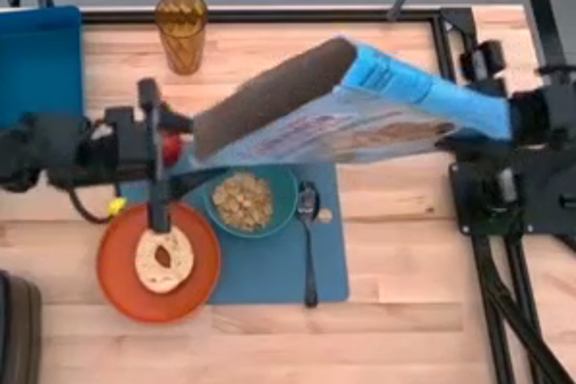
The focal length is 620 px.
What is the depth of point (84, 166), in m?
0.71
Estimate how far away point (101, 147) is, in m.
0.71
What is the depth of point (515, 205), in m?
0.64
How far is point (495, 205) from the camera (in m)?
0.68
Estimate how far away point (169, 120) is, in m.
0.72
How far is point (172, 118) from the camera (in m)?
0.72
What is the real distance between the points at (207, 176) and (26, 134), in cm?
20.8
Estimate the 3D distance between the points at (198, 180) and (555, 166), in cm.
55.3
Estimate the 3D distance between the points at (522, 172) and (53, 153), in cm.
48.6
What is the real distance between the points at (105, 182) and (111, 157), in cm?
3.4
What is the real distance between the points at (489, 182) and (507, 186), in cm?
2.9
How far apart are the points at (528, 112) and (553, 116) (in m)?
0.05
